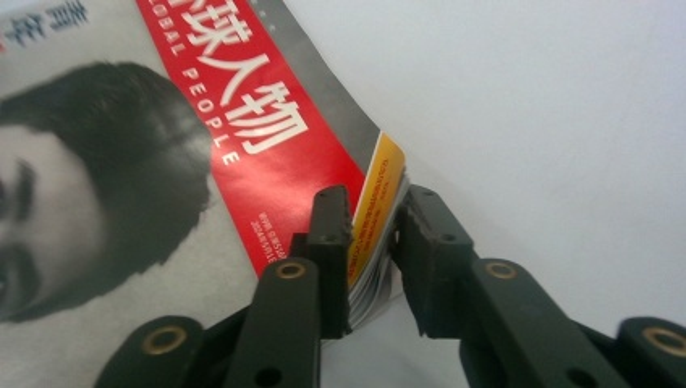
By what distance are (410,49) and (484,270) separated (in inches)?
5.05

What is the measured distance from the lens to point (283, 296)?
6.4 centimetres

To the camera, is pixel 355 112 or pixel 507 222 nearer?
pixel 507 222

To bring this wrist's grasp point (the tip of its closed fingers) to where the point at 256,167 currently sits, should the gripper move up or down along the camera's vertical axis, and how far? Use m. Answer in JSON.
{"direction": "up", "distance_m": 0.019}

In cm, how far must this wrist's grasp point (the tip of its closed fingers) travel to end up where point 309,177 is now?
3.6

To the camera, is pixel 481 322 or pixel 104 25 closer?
pixel 481 322

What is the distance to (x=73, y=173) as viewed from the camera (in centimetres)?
13.7

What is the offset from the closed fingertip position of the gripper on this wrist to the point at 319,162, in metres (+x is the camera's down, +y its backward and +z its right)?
(-0.021, -0.028, -0.018)

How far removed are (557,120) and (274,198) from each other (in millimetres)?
124

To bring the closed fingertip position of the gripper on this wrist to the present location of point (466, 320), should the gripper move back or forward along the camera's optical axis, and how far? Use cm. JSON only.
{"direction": "back", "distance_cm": 4.0}

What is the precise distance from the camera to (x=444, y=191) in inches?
5.32

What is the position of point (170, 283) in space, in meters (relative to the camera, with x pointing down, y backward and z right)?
(0.030, -0.120, -0.058)

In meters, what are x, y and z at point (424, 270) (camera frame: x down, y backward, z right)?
(0.017, -0.078, 0.018)

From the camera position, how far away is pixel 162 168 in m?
0.138

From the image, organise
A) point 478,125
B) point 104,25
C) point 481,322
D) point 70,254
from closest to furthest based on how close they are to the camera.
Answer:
point 481,322 < point 70,254 < point 478,125 < point 104,25

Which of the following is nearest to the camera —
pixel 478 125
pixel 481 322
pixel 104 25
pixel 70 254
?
pixel 481 322

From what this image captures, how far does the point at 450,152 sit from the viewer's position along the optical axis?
14.2cm

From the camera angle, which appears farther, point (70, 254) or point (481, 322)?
point (70, 254)

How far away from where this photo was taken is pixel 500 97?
6.09 inches

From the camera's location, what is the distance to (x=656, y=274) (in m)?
0.122

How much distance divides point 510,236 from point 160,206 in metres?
0.130

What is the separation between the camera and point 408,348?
0.367ft

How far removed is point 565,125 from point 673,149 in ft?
0.142

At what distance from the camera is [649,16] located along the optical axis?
177 mm

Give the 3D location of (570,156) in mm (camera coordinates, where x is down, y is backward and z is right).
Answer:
(-16, -142, 93)

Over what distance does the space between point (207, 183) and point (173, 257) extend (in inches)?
1.19

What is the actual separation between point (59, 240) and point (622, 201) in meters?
0.210
